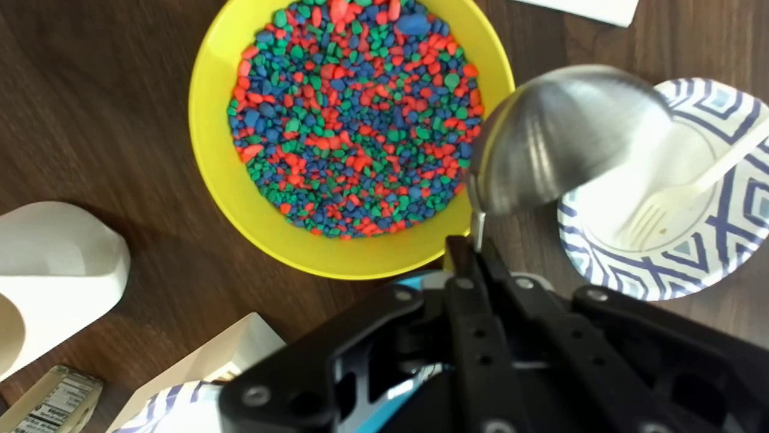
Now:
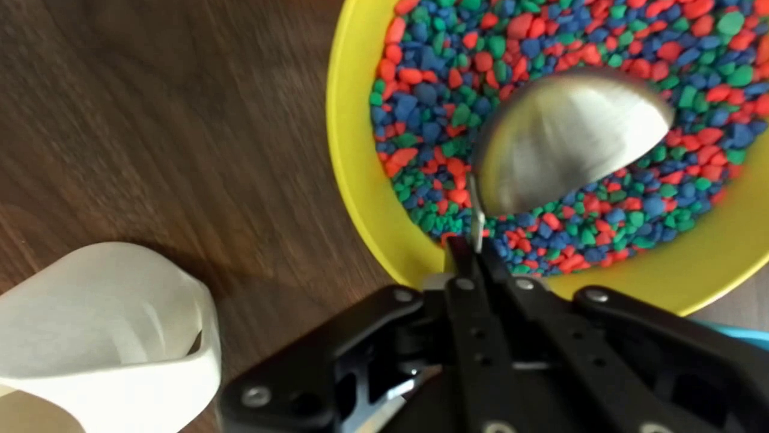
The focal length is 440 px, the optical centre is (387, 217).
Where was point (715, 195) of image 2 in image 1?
[456, 188]
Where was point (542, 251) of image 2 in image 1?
[348, 220]
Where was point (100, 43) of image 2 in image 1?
[49, 57]
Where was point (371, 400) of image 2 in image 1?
on the gripper
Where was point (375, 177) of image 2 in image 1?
[232, 162]
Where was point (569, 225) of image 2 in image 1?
[365, 203]
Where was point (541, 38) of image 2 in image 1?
[344, 79]
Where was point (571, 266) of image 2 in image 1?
[369, 231]
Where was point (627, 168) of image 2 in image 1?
[402, 167]
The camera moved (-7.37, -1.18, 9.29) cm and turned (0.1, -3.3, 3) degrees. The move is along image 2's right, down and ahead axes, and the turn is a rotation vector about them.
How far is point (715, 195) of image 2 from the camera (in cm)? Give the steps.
Match in image 1: (456, 188)
Lens distortion: small
With the camera's turn undone = (456, 188) rotated by (-0.1, 3.3, -3) degrees = (481, 184)
Disparity in x = 481 - 715 = -234 px
Pixels from centre = 481 - 387 = 94 px
Depth = (focal length * move right - pixels from centre * move ahead) / disparity = (440 * (-7.37) - 94 * 9.29) / (-234) = (-3242.8 - 873.26) / (-234) = -4116.06 / (-234) = 17.6 cm
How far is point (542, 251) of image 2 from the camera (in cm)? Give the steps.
Match in image 1: (348, 220)
Lens distortion: small
With the camera's turn undone = (348, 220) rotated by (-0.1, 3.3, -3) degrees = (374, 222)
Disparity in x = 374 - 542 = -168 px
Pixels from centre = 374 - 387 = -13 px
Depth = (focal length * move right - pixels from centre * move ahead) / disparity = (440 * (-7.37) - (-13) * 9.29) / (-168) = (-3242.8 - (-120.77)) / (-168) = -3122.03 / (-168) = 18.6 cm
